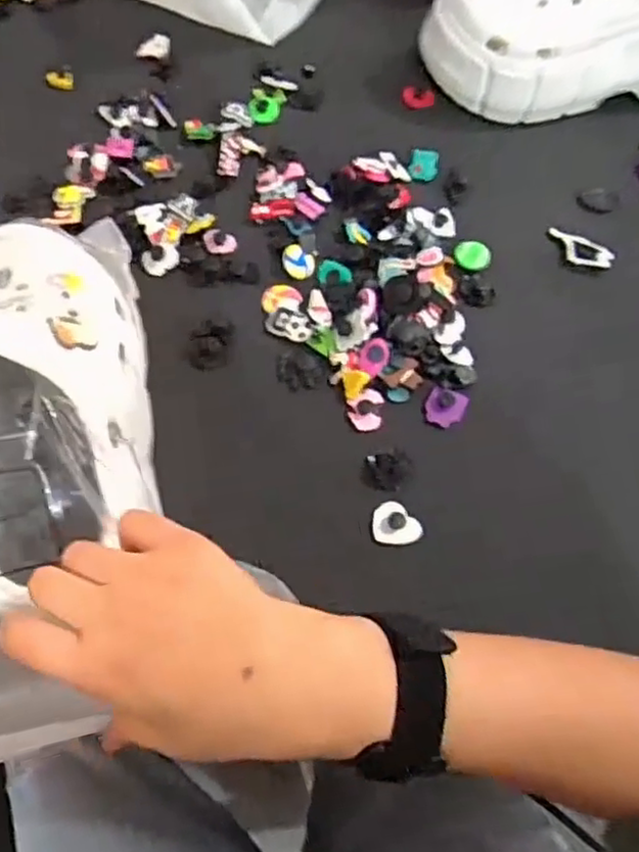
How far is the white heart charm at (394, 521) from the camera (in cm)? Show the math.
Endpoints: (370, 526), (423, 527)
Real span ≈ 3.2 cm
Span in pixels = √((423 − 370)² + (527 − 526)²) = 53 px
Focal length ≈ 680 px
Distance = focal length × real span / span in pixels = 680 × 3.2 / 53 = 41.1 cm
